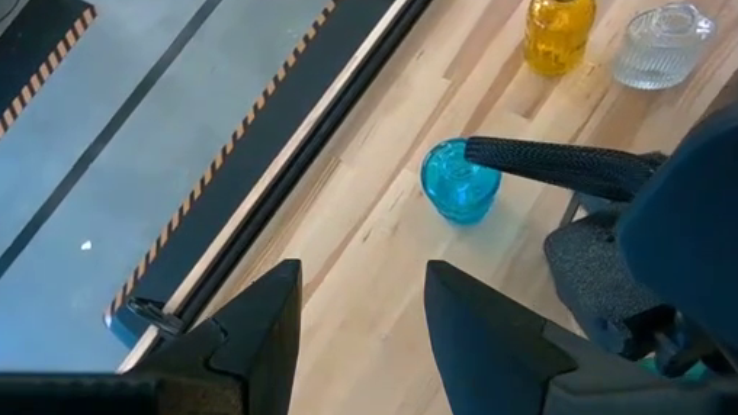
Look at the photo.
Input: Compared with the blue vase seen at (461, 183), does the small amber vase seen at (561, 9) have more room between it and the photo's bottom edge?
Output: Yes.
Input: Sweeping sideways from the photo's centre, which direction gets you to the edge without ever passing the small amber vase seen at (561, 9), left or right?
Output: Left.
